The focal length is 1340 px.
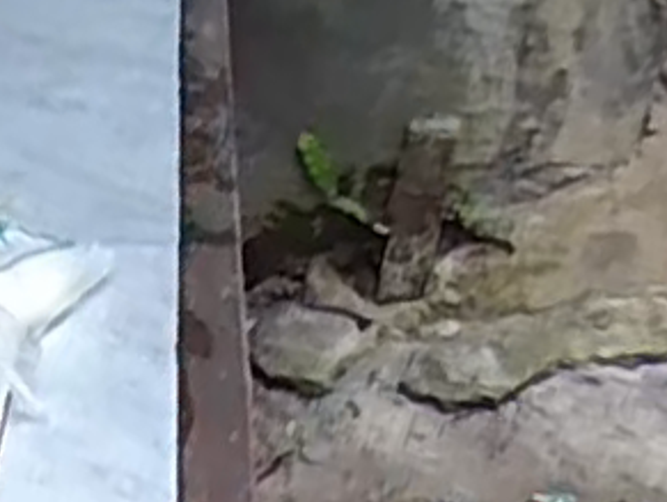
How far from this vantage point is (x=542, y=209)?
1.680 metres

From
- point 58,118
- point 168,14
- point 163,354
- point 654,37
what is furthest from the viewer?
point 654,37

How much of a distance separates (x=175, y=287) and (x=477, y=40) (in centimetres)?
90.0

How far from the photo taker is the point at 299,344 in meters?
1.556

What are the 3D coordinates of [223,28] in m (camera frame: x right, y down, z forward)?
(-0.082, -0.165, 1.001)

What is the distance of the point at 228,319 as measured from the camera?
703 millimetres

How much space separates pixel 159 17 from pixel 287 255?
707mm

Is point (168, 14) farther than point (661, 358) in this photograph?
No

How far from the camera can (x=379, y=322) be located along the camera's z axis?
5.411ft

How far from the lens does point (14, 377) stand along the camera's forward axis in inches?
24.60

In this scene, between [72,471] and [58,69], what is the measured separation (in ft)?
1.330

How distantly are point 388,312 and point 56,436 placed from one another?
3.529 feet

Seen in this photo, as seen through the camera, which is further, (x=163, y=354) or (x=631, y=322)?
(x=631, y=322)

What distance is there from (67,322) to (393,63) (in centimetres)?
90.5

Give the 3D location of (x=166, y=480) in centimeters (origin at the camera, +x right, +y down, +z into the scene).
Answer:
(-7.5, 10.3, 59.6)

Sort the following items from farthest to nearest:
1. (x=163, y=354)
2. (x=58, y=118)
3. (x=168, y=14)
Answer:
1. (x=168, y=14)
2. (x=58, y=118)
3. (x=163, y=354)

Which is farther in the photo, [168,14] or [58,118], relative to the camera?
[168,14]

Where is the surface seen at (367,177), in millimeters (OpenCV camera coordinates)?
(40, -88, 1615)

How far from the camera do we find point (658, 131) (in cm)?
164.2

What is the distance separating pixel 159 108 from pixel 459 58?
2.407 feet

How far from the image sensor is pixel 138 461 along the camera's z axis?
609mm

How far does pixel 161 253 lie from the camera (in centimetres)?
74.9

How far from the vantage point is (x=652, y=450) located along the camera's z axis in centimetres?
159.5
